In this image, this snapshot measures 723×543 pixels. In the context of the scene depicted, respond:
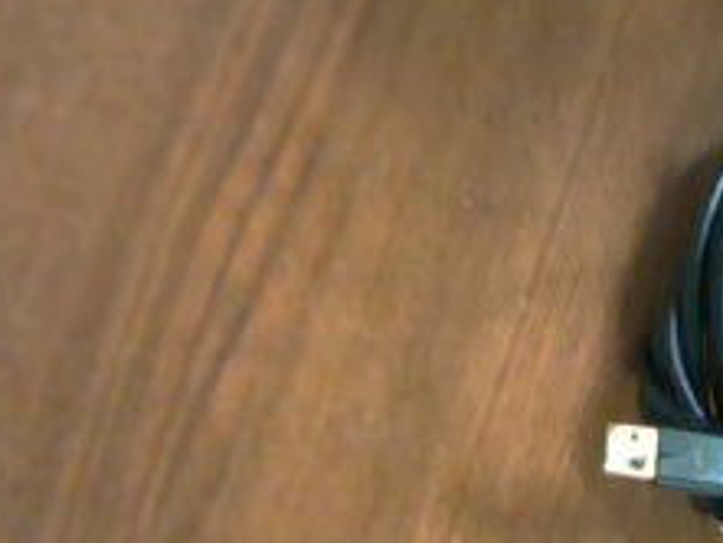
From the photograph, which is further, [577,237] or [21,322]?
[21,322]

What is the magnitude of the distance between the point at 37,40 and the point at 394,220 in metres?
0.113

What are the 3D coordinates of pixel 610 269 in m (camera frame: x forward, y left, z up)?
(0.293, -0.069, 0.001)

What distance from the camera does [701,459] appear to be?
238 millimetres

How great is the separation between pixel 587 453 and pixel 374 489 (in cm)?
5.8

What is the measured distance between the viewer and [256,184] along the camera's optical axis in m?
0.314

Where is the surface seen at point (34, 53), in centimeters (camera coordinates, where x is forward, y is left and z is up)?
(33.1, 8.8, 6.1)

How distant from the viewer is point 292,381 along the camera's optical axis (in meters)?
0.304

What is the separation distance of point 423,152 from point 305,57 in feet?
0.143

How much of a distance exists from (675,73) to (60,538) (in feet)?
0.692

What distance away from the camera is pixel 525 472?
0.948 feet

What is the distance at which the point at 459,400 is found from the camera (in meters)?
0.295

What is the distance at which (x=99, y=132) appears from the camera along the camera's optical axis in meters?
0.324

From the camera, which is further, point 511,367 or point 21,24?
point 21,24

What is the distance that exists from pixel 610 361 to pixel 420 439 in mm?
56

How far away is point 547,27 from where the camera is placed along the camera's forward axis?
1.005ft

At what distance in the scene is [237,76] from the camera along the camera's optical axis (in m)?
0.320

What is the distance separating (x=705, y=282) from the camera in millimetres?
267

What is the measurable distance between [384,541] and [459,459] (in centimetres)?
2.9

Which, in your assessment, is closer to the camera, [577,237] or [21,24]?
[577,237]

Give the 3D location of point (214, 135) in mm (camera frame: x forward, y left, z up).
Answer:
(318, 39, 38)
